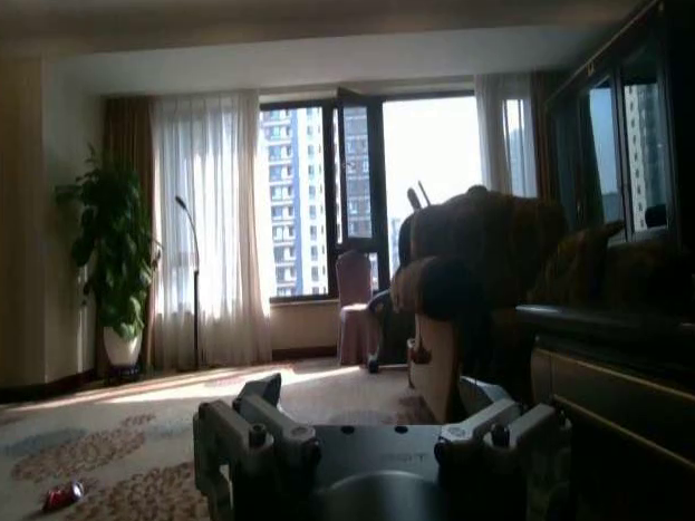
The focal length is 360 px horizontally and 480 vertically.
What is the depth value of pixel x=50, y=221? 3.21 metres
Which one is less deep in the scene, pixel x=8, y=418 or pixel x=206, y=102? Pixel x=8, y=418
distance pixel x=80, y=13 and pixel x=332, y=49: 2.19 metres
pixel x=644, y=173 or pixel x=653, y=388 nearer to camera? Pixel x=653, y=388
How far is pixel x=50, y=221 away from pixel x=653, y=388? 4.12 metres
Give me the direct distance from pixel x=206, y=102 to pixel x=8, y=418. 2.87 metres
